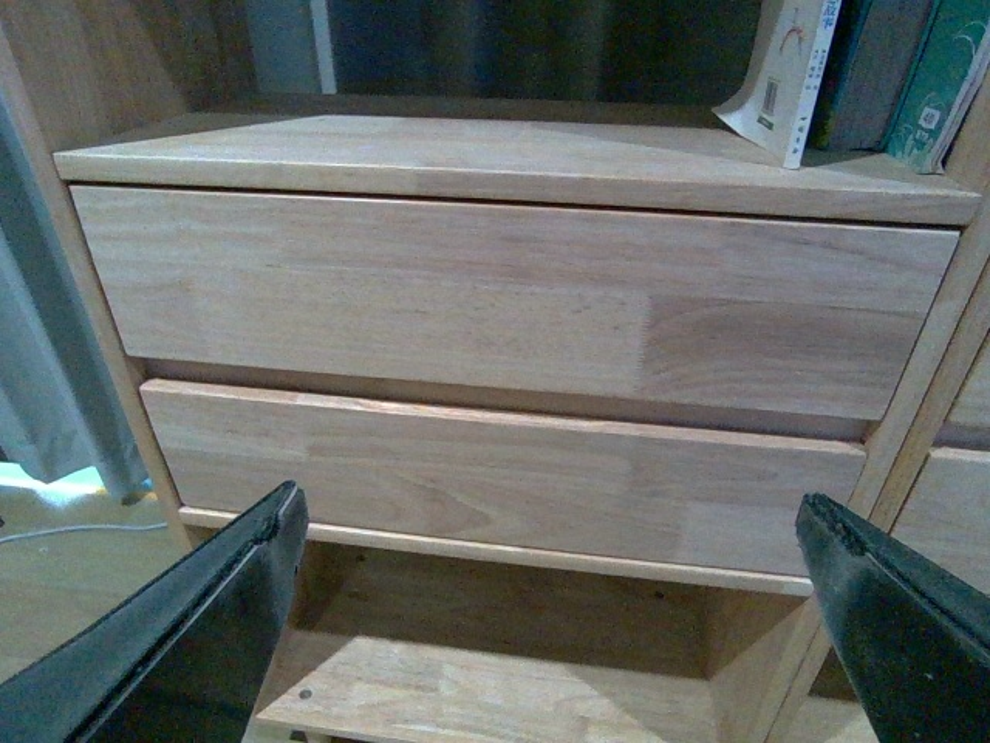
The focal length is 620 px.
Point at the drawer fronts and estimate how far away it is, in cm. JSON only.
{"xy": [511, 294], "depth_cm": 39.8}
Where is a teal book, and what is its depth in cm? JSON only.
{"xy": [938, 87], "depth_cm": 36.3}
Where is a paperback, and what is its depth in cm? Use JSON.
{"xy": [786, 81], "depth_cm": 38.2}
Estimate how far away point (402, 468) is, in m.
0.493
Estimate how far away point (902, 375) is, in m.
0.389
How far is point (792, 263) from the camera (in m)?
0.360
